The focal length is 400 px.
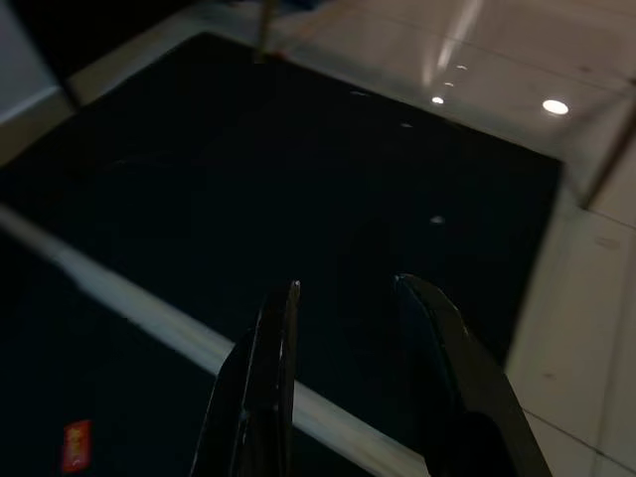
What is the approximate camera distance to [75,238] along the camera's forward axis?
96.1 cm

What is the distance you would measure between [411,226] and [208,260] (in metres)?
0.489

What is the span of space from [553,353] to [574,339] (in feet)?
0.206

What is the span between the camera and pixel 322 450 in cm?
73.3

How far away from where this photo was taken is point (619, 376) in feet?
2.695

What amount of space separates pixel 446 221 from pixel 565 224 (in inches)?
11.87

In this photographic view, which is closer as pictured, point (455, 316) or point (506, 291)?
point (455, 316)

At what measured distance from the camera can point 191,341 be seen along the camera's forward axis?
0.837m

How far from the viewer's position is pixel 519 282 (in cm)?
91.5

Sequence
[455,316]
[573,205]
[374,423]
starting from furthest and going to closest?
[573,205] > [374,423] > [455,316]

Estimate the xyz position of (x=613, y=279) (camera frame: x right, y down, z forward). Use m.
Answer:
(0.670, 0.108, 0.931)

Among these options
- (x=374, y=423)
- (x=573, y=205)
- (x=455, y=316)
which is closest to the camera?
(x=455, y=316)

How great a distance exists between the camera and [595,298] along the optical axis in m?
0.905

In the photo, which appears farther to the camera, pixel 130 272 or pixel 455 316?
pixel 130 272

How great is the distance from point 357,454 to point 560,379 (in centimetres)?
43.8

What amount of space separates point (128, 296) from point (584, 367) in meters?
0.969

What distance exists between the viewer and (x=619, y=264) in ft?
3.128

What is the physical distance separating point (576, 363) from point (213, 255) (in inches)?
31.81

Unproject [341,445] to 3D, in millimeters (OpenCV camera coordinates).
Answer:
(38, 388, 738)

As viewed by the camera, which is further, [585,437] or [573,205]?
[573,205]

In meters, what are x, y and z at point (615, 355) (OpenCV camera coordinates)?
(0.610, 0.254, 0.843)

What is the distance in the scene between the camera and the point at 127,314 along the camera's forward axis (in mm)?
866

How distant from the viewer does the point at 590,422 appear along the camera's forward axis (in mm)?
776
